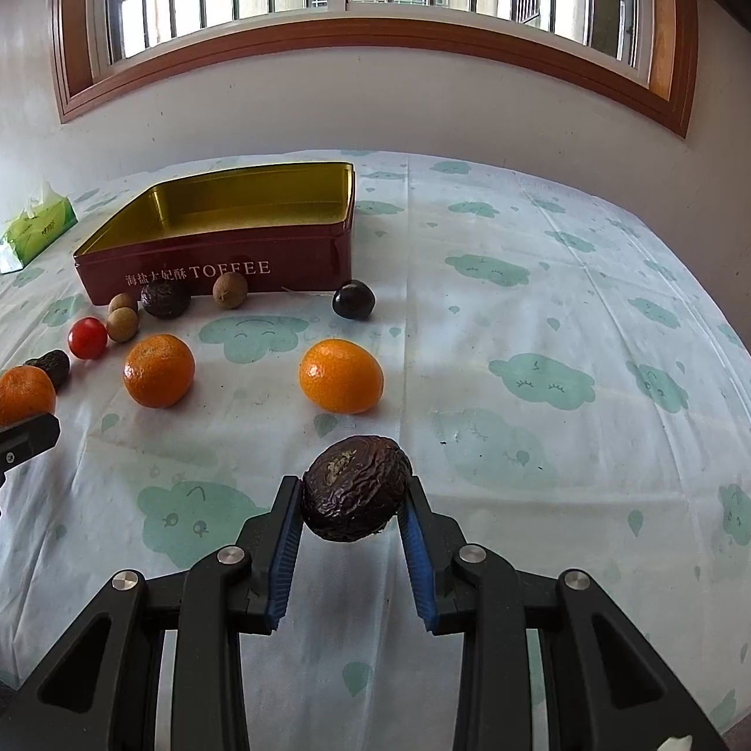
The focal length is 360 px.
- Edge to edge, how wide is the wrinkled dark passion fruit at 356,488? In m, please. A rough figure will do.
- 0.03 meters
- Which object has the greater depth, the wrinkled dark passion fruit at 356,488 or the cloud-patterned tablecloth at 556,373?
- the cloud-patterned tablecloth
